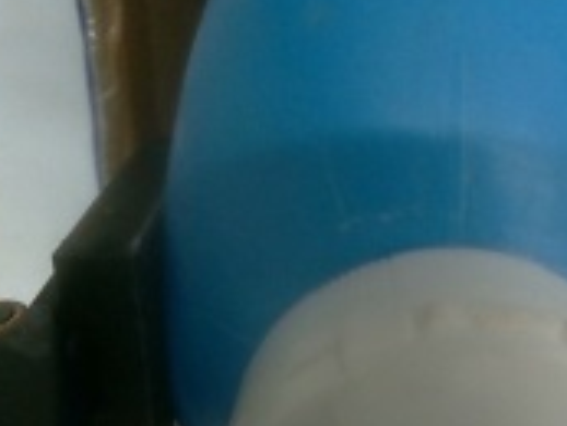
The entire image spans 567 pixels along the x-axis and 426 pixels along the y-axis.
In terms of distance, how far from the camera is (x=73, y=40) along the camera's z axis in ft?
0.96

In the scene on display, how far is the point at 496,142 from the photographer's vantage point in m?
0.07

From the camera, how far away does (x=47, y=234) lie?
0.33m

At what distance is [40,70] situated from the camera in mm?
299

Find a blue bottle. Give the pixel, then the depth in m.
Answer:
[434, 93], 0.069 m

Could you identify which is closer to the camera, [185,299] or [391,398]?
[391,398]

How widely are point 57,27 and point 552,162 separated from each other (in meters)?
0.26

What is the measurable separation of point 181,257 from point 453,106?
3.4cm

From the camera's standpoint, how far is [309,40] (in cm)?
7.3

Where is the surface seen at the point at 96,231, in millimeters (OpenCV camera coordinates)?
(-21, 2, 82)

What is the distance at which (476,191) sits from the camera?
0.07 meters

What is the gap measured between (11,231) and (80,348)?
0.27 meters

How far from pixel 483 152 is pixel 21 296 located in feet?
1.03

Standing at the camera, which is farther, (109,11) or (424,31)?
(109,11)

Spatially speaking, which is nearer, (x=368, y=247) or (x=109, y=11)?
(x=368, y=247)

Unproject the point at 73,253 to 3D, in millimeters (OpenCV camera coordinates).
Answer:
(-22, 4, 78)

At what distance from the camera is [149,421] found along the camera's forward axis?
82mm

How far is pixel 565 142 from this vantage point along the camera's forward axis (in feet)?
0.23

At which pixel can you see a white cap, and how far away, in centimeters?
(463, 421), 5.1 centimeters
